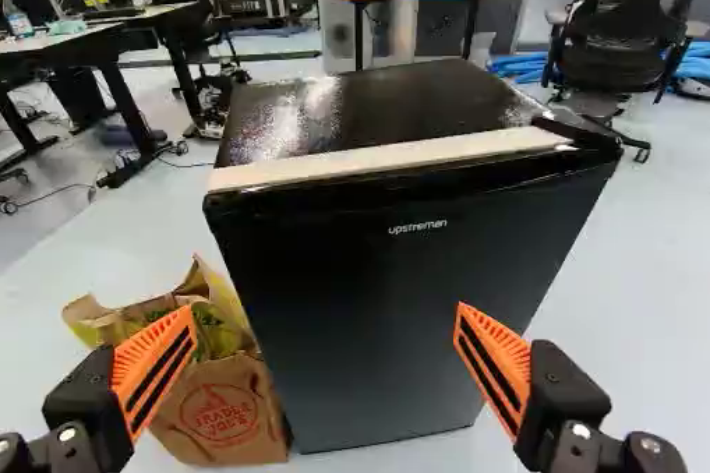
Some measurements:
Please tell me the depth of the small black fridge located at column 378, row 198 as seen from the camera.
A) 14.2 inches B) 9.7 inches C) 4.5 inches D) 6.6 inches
A)
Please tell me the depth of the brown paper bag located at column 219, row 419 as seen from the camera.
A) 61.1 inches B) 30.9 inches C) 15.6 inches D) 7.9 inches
B)
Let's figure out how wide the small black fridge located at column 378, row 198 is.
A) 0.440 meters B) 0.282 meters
A)
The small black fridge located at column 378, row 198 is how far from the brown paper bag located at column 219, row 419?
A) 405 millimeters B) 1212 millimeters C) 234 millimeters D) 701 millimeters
D)
